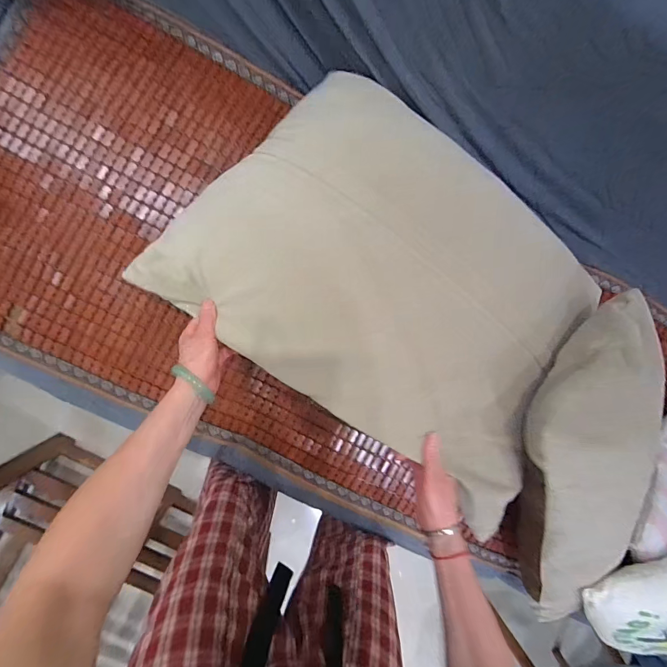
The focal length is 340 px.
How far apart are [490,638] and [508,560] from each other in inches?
19.88

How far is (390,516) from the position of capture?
72.4 centimetres

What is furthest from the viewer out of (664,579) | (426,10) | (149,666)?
(664,579)

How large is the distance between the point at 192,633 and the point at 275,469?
0.308m

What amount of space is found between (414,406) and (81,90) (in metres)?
0.782

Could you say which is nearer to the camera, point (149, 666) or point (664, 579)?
point (149, 666)

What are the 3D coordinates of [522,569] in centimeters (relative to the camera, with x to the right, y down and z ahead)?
(40.0, 49.8, 72.2)

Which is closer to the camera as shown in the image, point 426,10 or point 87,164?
point 426,10

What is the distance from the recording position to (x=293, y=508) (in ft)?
3.779

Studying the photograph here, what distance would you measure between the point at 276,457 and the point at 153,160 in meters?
0.615

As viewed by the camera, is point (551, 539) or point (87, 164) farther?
point (87, 164)

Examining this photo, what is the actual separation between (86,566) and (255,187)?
44.9 centimetres

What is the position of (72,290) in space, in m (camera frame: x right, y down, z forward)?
(-0.479, -0.078, 0.631)

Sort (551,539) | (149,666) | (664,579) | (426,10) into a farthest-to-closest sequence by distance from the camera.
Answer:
(664,579)
(551,539)
(426,10)
(149,666)

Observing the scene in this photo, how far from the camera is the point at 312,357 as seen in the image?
17.97 inches

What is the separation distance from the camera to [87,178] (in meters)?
0.621

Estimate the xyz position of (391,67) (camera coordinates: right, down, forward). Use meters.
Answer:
(0.090, -0.412, 0.528)

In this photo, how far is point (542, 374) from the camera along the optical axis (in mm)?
496

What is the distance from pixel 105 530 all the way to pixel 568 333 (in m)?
0.629

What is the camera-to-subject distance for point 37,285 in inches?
24.71

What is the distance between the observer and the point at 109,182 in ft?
2.049

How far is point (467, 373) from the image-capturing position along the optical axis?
18.22 inches

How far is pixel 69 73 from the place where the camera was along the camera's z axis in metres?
0.608
